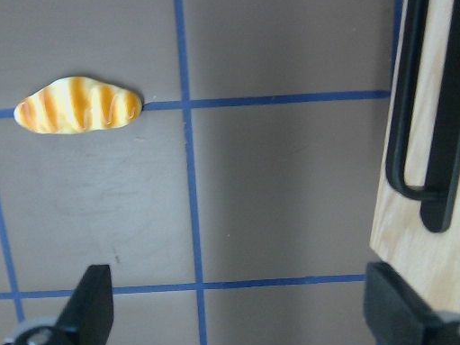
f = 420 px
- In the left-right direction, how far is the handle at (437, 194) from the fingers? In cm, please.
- Roughly 13.5 cm to the right for the handle at (437, 194).
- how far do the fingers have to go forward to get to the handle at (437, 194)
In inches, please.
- 4.6 in along the approach axis.
